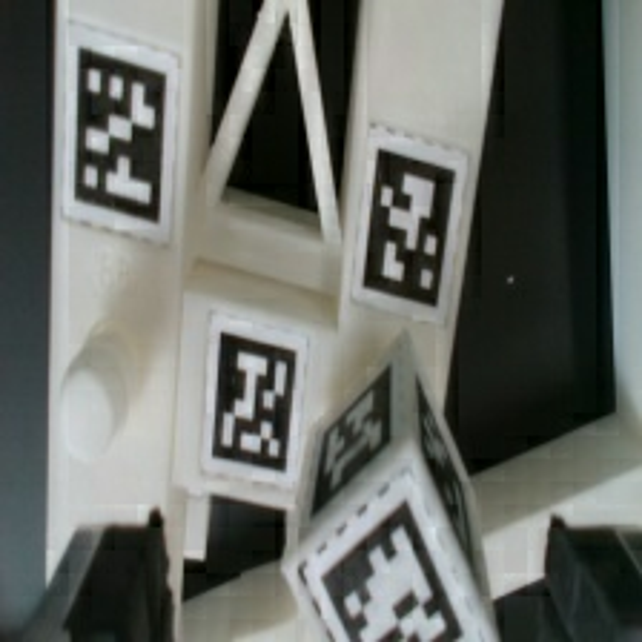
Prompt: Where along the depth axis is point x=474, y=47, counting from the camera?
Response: 10.8 cm

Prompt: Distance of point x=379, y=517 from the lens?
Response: 8.5 cm

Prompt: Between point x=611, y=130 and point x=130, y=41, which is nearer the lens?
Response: point x=130, y=41

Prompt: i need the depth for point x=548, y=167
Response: 21.2 cm

